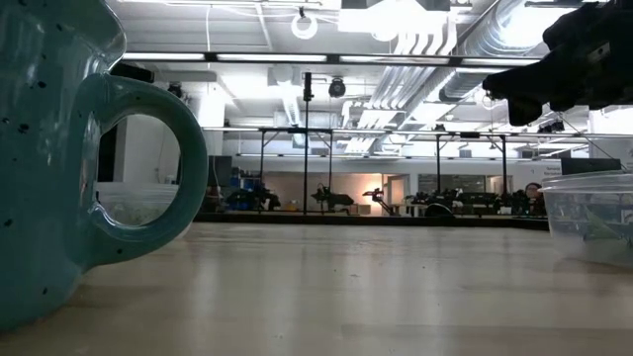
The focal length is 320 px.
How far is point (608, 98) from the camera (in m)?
0.370
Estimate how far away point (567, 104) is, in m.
0.387
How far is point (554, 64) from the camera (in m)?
0.365
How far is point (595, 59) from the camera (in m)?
0.327
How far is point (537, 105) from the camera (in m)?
0.395
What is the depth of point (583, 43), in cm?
36.9
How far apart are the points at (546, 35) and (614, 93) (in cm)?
10.9
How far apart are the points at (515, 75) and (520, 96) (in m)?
0.032
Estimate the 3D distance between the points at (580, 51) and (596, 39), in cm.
2.1
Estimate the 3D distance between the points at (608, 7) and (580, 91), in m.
0.095
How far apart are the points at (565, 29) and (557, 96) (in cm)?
9.5
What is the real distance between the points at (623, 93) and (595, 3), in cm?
10.4
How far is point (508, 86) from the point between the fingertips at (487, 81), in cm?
2.5
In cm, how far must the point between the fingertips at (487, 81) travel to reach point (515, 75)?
3.0
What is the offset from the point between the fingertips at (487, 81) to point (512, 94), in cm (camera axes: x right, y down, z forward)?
3.2, 1.5, 0.2
